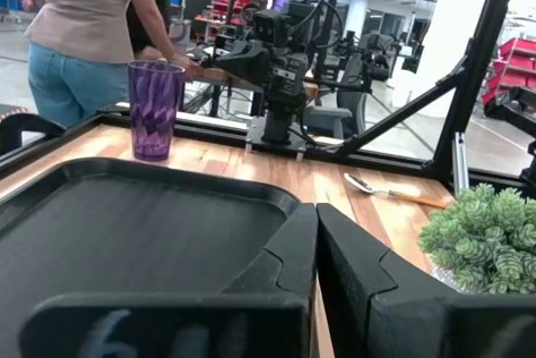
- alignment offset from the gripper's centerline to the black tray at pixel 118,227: 0.210m to the left, 0.171m down
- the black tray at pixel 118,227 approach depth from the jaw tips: 0.283m
